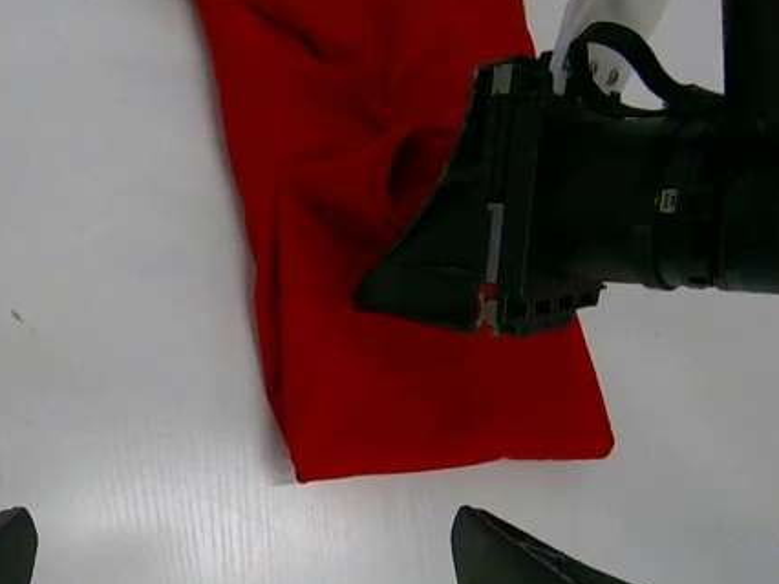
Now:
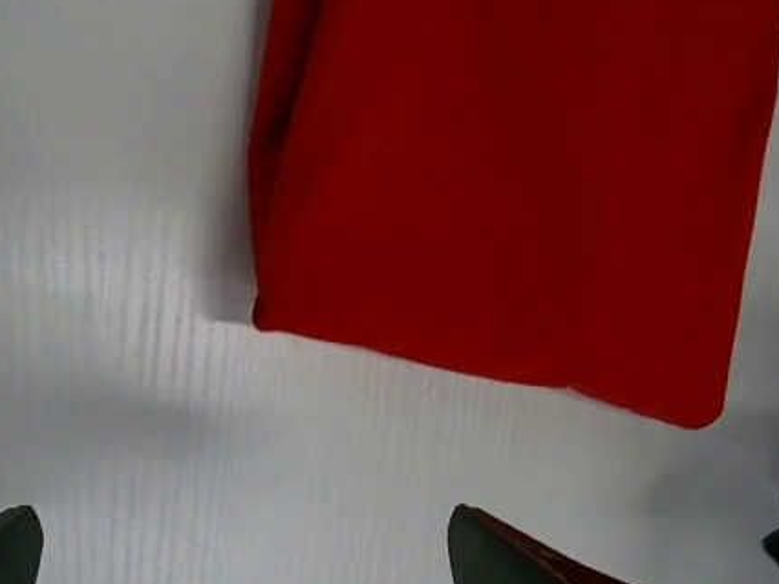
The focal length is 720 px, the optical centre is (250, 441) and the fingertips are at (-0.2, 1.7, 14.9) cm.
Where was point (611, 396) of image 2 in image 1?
[532, 454]
